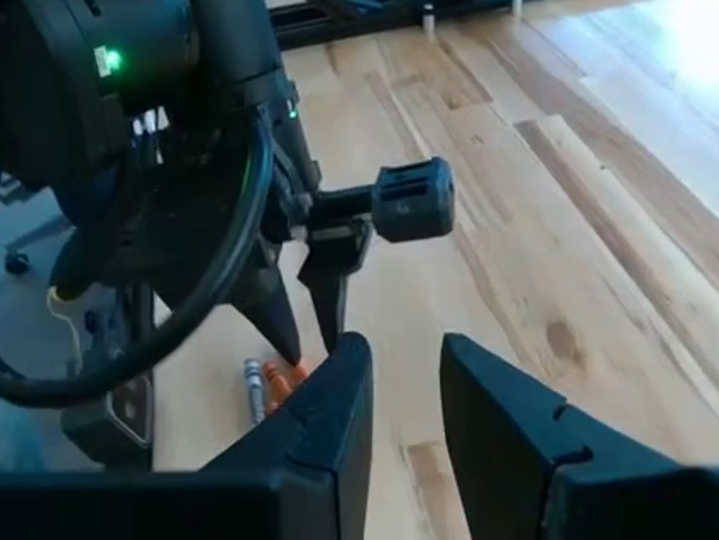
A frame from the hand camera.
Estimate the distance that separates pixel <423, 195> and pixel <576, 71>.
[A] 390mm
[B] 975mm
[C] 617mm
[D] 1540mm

[A]

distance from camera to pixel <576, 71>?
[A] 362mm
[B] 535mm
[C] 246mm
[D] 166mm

[B]

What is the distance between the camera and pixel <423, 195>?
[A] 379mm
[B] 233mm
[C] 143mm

[B]

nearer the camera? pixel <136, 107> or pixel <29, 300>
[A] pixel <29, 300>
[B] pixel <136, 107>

[B]

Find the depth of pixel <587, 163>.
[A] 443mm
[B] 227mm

[A]

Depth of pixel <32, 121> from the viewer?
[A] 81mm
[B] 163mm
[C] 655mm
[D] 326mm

[B]

